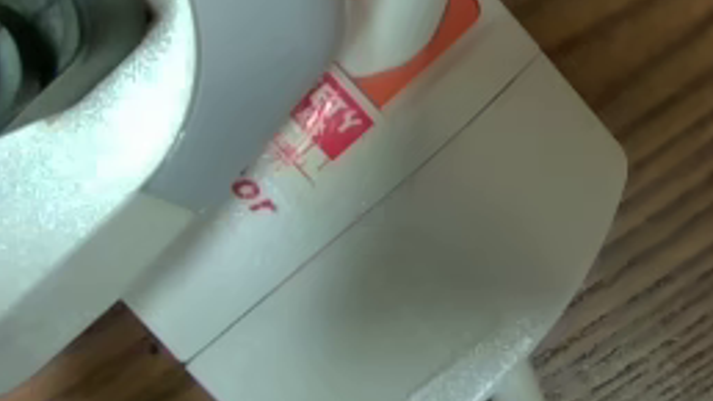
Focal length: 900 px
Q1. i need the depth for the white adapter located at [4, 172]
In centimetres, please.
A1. 8.4cm

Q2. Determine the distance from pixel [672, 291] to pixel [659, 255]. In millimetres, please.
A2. 7mm

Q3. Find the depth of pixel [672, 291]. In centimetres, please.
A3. 14.7cm

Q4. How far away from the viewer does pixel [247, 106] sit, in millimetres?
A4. 88mm

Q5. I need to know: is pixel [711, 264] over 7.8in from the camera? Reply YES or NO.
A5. NO

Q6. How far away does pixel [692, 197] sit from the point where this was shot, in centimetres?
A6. 14.4cm

